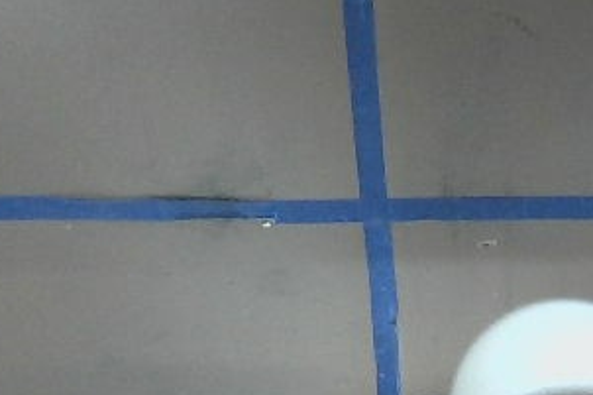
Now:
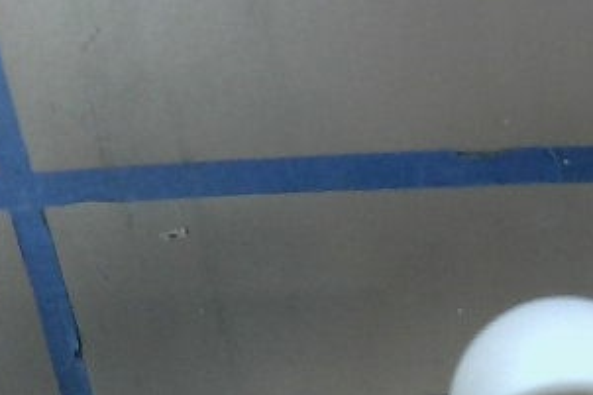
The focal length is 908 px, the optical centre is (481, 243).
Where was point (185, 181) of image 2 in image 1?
[504, 209]
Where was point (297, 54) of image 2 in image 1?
out of view
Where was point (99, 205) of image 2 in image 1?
[434, 222]
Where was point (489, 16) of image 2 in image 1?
out of view
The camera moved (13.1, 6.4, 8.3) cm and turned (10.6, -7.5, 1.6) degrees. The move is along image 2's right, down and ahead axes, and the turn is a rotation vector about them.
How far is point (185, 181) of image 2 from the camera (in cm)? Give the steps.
In image 1: (504, 209)
Lens distortion: small
With the camera's turn undone = (504, 209) rotated by (-10.6, 7.5, -1.6) degrees = (627, 376)
Shift in x = 627 − 185 = 442 px
Pixels from centre = 627 − 481 = 146 px
Depth = (focal length × move right − pixels from centre × move ahead) / shift = (908 × 13.1 − 146 × 8.3) / 442 = (11894.8 − 1211.8) / 442 = 10683 / 442 = 24.2 cm
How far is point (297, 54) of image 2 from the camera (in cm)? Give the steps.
In image 1: out of view, so can't triangulate
Estimated depth ≈ 22.8 cm
